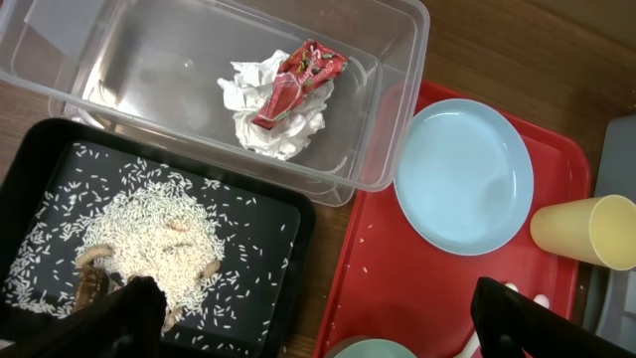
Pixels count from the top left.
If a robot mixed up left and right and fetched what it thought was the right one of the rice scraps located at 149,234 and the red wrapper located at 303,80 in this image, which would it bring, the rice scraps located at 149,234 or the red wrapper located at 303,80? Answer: the rice scraps
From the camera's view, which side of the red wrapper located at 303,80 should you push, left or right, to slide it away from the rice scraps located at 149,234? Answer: left
